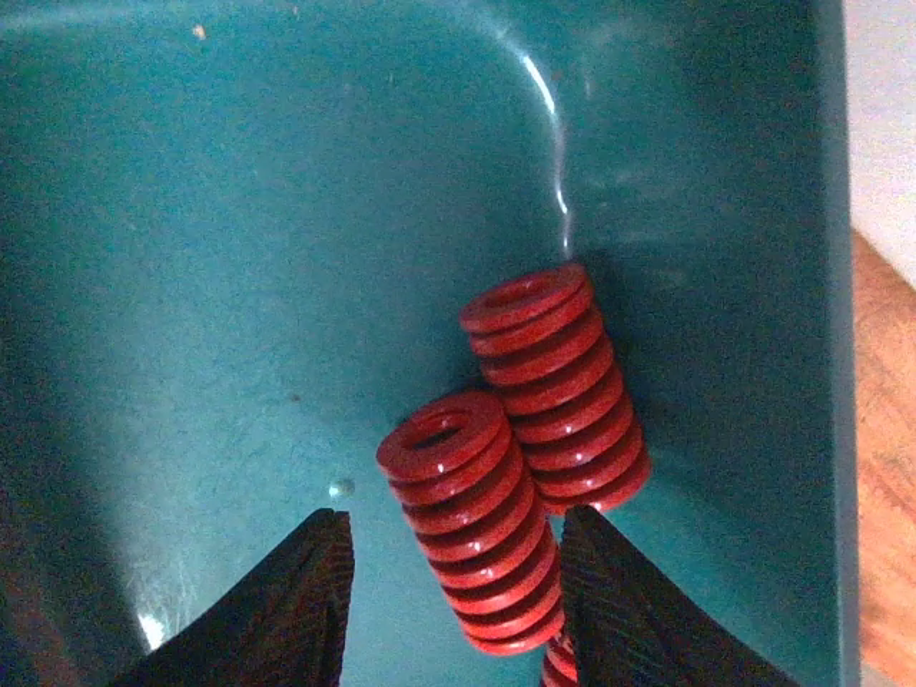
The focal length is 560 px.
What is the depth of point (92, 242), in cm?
10.7
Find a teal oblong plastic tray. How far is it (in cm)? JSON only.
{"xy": [262, 196], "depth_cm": 11.5}
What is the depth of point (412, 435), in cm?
12.4
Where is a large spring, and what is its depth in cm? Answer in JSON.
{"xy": [460, 478], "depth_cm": 10.9}
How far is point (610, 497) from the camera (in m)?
0.12
